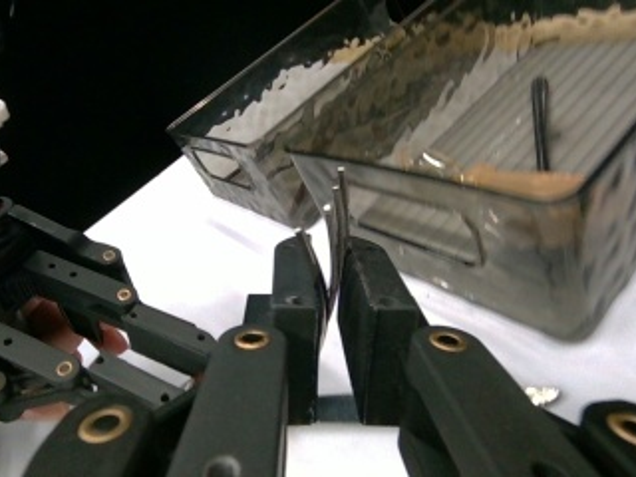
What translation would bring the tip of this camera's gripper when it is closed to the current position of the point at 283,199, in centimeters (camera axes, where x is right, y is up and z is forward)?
(-2.4, 3.3, 18.5)

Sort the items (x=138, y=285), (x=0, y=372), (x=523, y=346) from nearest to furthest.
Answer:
(x=0, y=372)
(x=523, y=346)
(x=138, y=285)

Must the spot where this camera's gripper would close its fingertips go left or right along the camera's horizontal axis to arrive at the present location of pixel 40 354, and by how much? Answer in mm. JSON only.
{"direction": "left", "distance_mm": 94}

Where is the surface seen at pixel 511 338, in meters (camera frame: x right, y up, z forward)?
(0.082, -0.043, 0.191)

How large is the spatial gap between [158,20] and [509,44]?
37.01 inches

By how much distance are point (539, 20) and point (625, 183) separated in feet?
0.861

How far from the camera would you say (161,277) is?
1.149 ft

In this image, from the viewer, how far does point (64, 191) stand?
1.000 meters

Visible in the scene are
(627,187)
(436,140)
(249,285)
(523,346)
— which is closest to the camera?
(627,187)

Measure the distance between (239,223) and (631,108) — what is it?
0.890 feet

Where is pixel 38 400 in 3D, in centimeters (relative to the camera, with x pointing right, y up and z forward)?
(-9.3, -5.4, 13.6)

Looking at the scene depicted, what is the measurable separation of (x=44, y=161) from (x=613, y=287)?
1111mm

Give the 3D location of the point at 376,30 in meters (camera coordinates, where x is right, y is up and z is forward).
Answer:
(0.063, 0.229, 0.481)

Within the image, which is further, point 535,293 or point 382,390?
point 535,293

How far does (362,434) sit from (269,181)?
16.6 centimetres

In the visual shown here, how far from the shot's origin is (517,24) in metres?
0.362

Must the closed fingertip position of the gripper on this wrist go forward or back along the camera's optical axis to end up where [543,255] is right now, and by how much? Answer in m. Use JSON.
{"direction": "forward", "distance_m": 0.040}

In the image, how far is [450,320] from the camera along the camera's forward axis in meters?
0.210

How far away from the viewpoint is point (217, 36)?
112.2 centimetres

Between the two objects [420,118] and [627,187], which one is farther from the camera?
[420,118]

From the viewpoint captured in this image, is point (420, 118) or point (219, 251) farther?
point (219, 251)

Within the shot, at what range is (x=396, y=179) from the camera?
183 mm

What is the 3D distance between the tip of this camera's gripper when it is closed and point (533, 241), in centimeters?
8.2

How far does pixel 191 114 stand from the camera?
0.388 meters

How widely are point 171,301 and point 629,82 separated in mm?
337

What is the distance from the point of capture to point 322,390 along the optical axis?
0.677 ft

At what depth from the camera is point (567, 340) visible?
181mm
